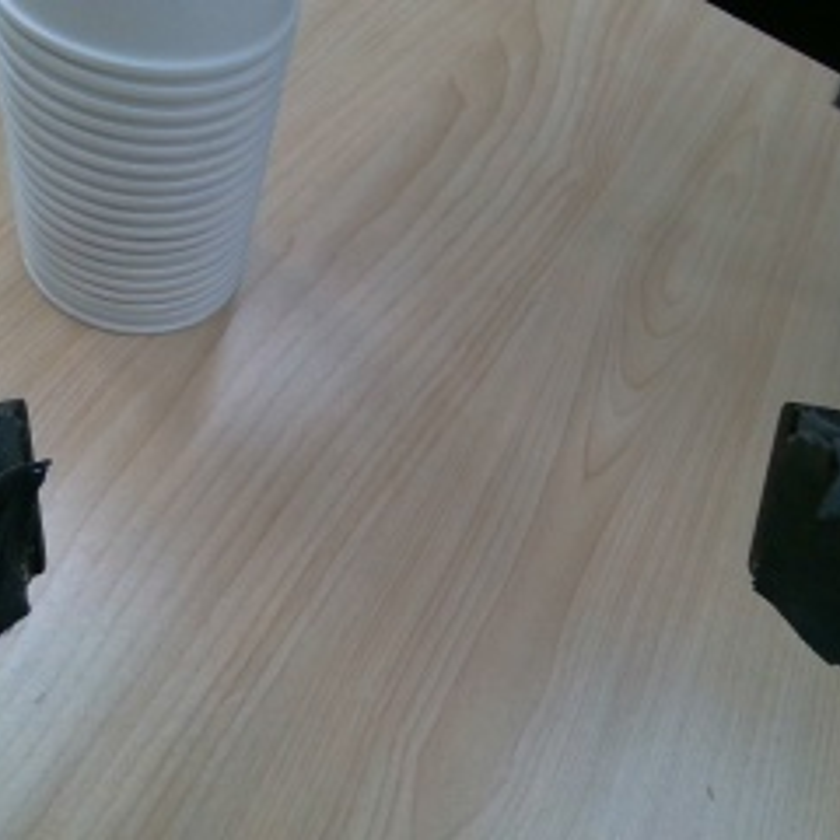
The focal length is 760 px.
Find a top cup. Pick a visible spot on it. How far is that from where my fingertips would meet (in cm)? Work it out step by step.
Where the fingertips would meet: at (382, 471), depth ≈ 11.4 cm
Top cup: at (145, 40), depth ≈ 15.5 cm
Forward = object depth - fingertip depth = 15.5 - 11.4 = 4.1 cm
Right of the fingertips ≈ -4.5 cm
Down from the fingertips ≈ -8.5 cm
Distance = √(forward² + right² + down²) = √(4.1² + (-4.5)² + (-8.5)²) = 10.5 cm
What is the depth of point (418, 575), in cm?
21.6
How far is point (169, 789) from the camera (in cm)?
17.5
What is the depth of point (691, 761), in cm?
20.6
